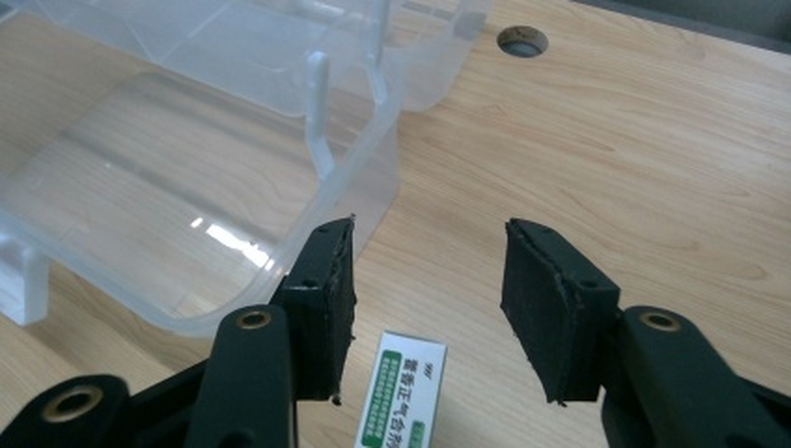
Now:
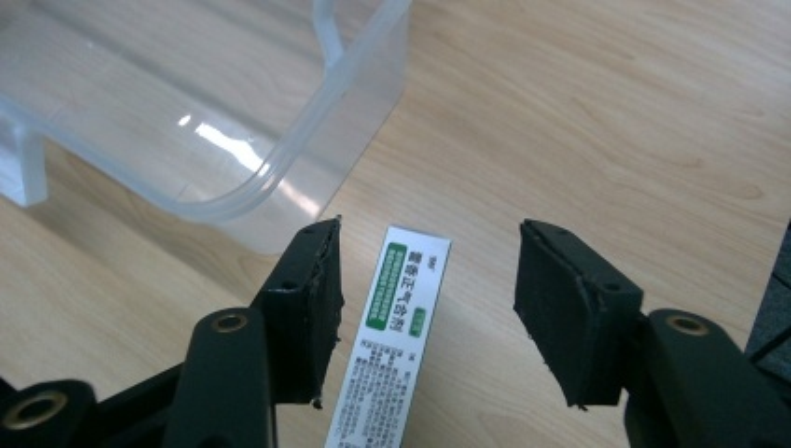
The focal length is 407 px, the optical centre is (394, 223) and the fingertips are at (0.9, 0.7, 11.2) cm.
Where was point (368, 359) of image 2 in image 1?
out of view
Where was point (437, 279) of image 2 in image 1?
[435, 387]
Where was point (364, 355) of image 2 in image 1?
out of view
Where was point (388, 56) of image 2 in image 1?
[379, 164]
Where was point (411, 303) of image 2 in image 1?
[408, 416]
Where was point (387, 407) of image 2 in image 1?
out of view
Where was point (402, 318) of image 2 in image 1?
[399, 434]
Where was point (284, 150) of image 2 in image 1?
[282, 254]
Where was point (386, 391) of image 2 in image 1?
out of view
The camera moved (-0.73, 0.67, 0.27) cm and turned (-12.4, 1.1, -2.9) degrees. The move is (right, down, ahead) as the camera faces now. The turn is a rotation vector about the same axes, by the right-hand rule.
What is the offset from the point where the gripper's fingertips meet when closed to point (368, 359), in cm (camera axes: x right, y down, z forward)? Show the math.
In image 1: out of view, so can't triangulate
Depth by eye ≈ 15.8 cm
Right of the camera = (x - centre x) · depth / focal length = (368 - 394) · 15.8 / 407 = -1.0 cm
Down from the camera = (y - centre y) · depth / focal length = (359 - 223) · 15.8 / 407 = 5.3 cm
From the fingertips = (right, down, depth) - fingertips = (-1.0, 5.3, 15.8) - (0.9, 0.7, 11.2) = (-1.9, 4.6, 4.6) cm
Between the fingers? no
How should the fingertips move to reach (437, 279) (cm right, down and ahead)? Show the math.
In image 1: (435, 387)
Lens distortion: small
Corrected for the turn = (435, 387) rotated by (12.4, -1.1, 2.9) degrees = (419, 293)
Shift in x = 419 - 437 = -18 px
Pixels from centre = 419 - 394 = 25 px
Depth = (focal length · move right - pixels from centre · move ahead) / shift = (407 · (-0.73) - 25 · 0.27) / (-18) = (-297.11 - 6.75) / (-18) = -303.86 / (-18) = 16.9 cm
Right of the camera = (x - centre x) · depth / focal length = (437 - 394) · 16.9 / 407 = 1.8 cm
Down from the camera = (y - centre y) · depth / focal length = (279 - 223) · 16.9 / 407 = 2.3 cm
From the fingertips = (right, down, depth) - fingertips = (1.8, 2.3, 16.9) - (0.9, 0.7, 11.2) = (0.9, 1.6, 5.7) cm
Between the fingers? no
